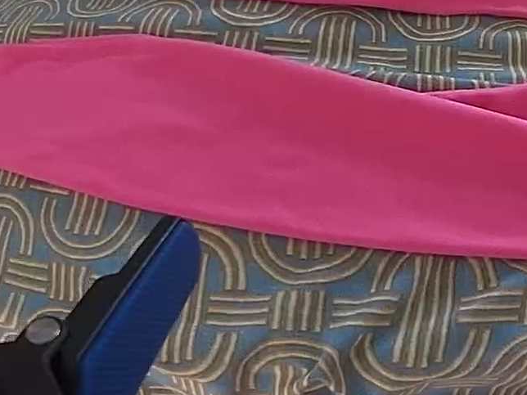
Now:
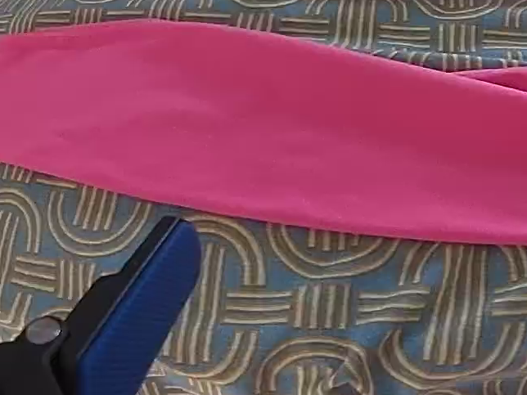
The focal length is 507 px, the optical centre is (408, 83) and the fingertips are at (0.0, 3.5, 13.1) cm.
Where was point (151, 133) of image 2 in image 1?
[140, 144]
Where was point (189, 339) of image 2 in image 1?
[174, 339]
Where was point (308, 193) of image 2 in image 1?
[288, 204]
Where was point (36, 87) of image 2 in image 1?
[30, 96]
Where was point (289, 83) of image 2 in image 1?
[272, 99]
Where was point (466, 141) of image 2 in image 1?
[438, 157]
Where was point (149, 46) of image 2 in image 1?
[139, 60]
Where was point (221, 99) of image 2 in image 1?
[208, 113]
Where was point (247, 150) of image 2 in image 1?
[231, 162]
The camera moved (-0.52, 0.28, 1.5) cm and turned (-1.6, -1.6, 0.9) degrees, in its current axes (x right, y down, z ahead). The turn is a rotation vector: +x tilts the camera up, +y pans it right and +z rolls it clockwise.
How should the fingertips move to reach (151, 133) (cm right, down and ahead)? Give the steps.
Match in image 1: (140, 144)
Lens distortion: too large to triangulate
Depth by eye ≈ 24.6 cm
Right of the camera ≈ -13.8 cm
Down from the camera ≈ 2.7 cm
From the fingertips = (right, down, depth) - fingertips = (-13.8, 2.7, 24.6) - (0.0, 3.5, 13.1) = (-13.8, -0.8, 11.5) cm
Between the fingers? no
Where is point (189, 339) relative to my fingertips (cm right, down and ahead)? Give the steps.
Match in image 1: (174, 339)
Lens distortion: too large to triangulate
Depth by eye ≈ 19.1 cm
Right of the camera ≈ -9.8 cm
Down from the camera ≈ 11.5 cm
From the fingertips = (right, down, depth) - fingertips = (-9.8, 11.5, 19.1) - (0.0, 3.5, 13.1) = (-9.8, 8.0, 6.0) cm
Between the fingers? no
